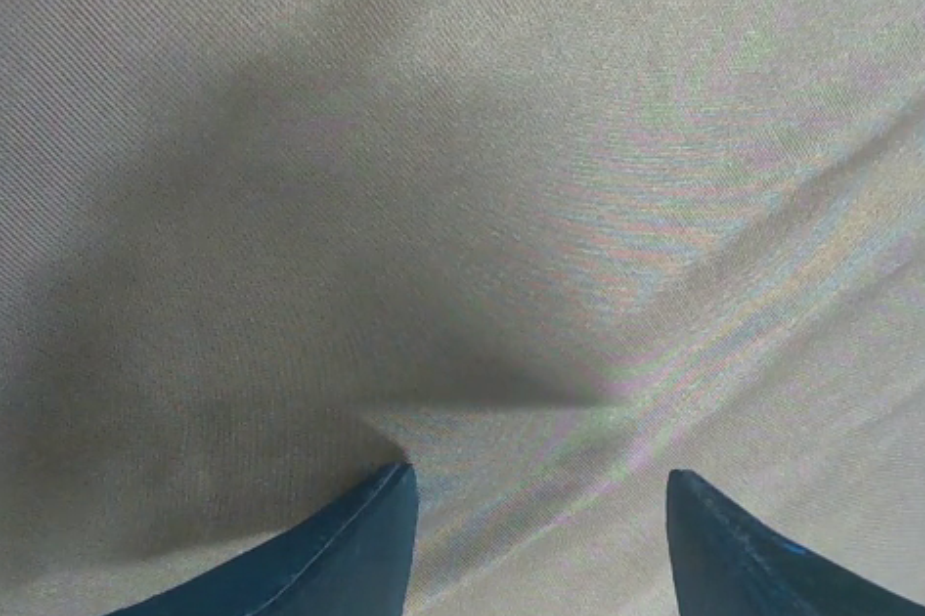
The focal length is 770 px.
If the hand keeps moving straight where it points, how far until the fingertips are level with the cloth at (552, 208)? 2.7 centimeters forward.
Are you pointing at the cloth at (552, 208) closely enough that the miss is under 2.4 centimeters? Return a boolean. false
